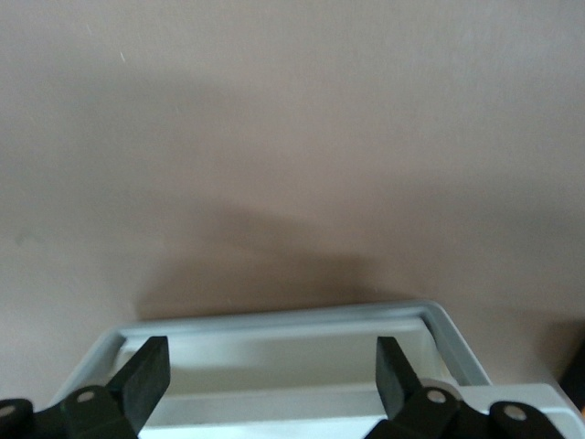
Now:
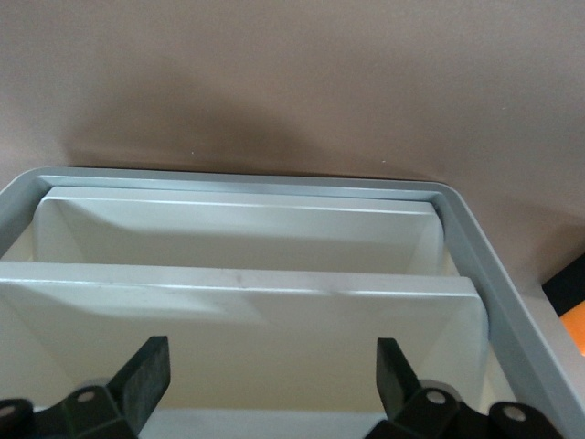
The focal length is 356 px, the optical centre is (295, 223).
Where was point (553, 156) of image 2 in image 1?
[510, 267]
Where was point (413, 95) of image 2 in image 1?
[382, 239]
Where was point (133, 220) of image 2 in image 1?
[185, 359]
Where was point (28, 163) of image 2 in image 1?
[109, 321]
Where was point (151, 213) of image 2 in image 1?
[198, 352]
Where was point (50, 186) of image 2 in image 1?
[125, 337]
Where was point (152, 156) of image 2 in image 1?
[198, 306]
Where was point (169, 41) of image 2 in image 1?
[208, 229]
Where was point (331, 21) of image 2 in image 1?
[313, 203]
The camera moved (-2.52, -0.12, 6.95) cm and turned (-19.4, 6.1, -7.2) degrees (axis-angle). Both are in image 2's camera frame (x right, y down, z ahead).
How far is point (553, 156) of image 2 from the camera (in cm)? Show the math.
Match in image 1: (510, 267)
Lens distortion: small
Corrected for the turn = (510, 267) rotated by (19.4, -6.1, 7.2) degrees = (462, 170)
Parallax in x = 462 - 553 = -91 px
Pixels from centre = 462 - 295 = 167 px
Depth = (focal length * move right - pixels from centre * move ahead) / parallax = (356 * (-2.52) - 167 * 6.95) / (-91) = (-897.12 - 1160.65) / (-91) = -2057.77 / (-91) = 22.6 cm
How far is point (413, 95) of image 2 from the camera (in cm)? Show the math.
Match in image 1: (382, 239)
Lens distortion: small
Corrected for the turn = (382, 239) rotated by (19.4, -6.1, 7.2) degrees = (350, 125)
Parallax in x = 350 - 413 = -63 px
Pixels from centre = 350 - 295 = 55 px
Depth = (focal length * move right - pixels from centre * move ahead) / parallax = (356 * (-2.52) - 55 * 6.95) / (-63) = (-897.12 - 382.25) / (-63) = -1279.37 / (-63) = 20.3 cm
